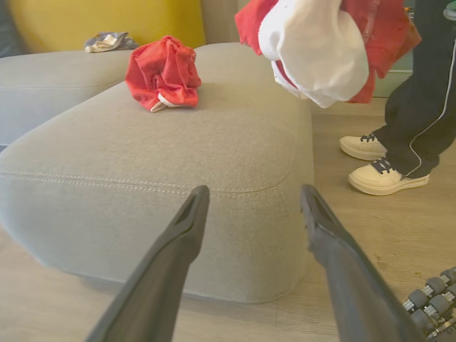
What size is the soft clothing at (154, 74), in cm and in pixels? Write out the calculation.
True span ≈ 12.4 cm
Opposite edges: (125, 78), (196, 69)
Span in pixels = √((196 - 125)² + (78 - 69)²) = 72 px
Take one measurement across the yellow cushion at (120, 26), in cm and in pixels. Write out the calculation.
True span ≈ 96.6 cm
Opposite edges: (17, 26), (202, 26)
Span in pixels = 202 - 17 = 185 px
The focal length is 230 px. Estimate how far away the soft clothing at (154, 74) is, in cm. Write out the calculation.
Distance from the camera = focal length × true span / span in pixels = 230 × 12.4 / 72 = 39.6 cm
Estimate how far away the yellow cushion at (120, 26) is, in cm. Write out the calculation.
Distance from the camera = focal length × true span / span in pixels = 230 × 96.6 / 185 = 120.1 cm
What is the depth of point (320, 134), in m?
1.12
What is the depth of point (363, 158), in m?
0.94
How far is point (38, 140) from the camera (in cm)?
38.1
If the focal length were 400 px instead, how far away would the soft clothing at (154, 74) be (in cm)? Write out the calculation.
Distance from the camera = focal length × true span / span in pixels = 400 × 12.4 / 72 = 68.9 cm
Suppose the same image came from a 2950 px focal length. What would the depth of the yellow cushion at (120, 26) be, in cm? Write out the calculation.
Distance from the camera = focal length × true span / span in pixels = 2950 × 96.6 / 185 = 1540.4 cm
